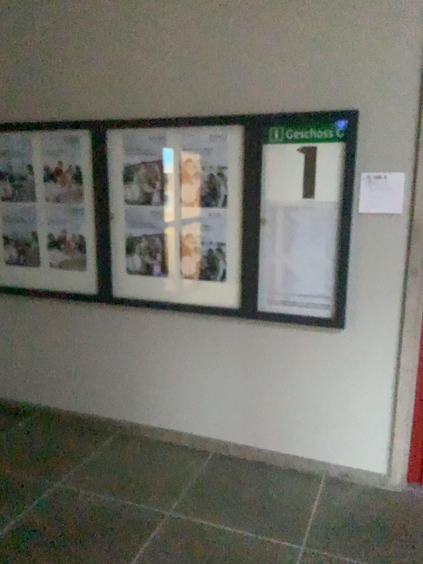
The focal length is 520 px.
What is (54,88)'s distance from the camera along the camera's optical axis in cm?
321

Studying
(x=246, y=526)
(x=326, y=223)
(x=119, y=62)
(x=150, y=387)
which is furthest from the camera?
(x=150, y=387)

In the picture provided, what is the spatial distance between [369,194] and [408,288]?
52 centimetres

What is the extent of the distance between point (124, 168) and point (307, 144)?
1.11 m

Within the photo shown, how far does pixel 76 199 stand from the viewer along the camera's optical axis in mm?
3290

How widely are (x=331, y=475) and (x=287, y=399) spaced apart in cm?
48

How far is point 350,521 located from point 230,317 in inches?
48.7

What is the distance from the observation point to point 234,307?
3021 millimetres

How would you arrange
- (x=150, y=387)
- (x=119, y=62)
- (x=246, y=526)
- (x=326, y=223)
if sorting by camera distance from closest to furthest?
(x=246, y=526)
(x=326, y=223)
(x=119, y=62)
(x=150, y=387)

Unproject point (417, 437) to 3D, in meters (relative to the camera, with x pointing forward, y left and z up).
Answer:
(2.83, -1.12, -0.85)

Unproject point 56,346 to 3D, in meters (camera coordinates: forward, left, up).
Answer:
(3.57, 1.07, -0.44)

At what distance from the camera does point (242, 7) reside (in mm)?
2718

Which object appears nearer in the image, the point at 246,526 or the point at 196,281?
the point at 246,526

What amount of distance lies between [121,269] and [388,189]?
1639 millimetres

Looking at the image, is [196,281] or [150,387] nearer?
[196,281]

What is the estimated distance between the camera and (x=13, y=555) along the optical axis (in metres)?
2.31

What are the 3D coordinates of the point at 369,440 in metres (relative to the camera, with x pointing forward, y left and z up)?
(2.89, -0.88, -0.88)

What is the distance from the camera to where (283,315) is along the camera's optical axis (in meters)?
2.92

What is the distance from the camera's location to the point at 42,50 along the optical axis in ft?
10.5

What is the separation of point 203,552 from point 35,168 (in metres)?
2.48

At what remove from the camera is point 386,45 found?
251 centimetres

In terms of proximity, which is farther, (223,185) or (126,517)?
(223,185)

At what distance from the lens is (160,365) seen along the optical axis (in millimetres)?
3305
